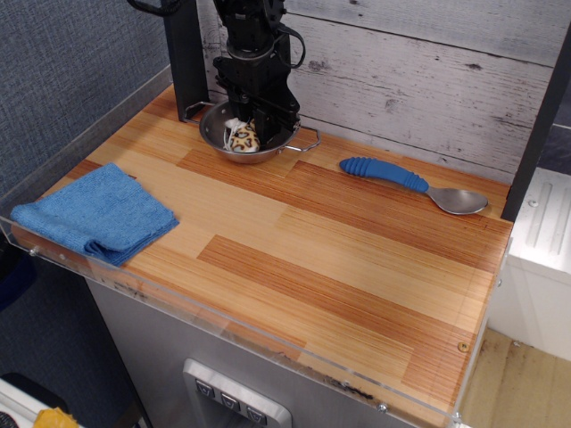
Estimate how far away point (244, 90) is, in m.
0.482
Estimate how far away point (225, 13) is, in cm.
42.3
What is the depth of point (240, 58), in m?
0.442
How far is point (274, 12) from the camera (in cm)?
42.5
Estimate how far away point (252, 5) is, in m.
0.421
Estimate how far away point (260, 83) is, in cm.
47.0
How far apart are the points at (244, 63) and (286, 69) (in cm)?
4.9
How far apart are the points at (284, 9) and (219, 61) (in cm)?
8.7
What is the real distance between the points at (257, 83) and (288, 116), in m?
0.042
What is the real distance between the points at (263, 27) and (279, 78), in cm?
6.4
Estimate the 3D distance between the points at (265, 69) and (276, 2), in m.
0.060
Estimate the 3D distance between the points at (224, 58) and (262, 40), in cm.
8.0
